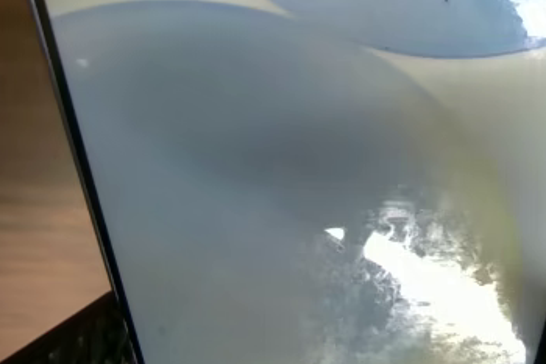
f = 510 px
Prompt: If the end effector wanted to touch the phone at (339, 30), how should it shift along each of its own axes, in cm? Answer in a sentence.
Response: The TCP reaches the phone after a tool-frame translation of 0.0 centimeters to the left, 5.7 centimeters up and 0.7 centimeters back.

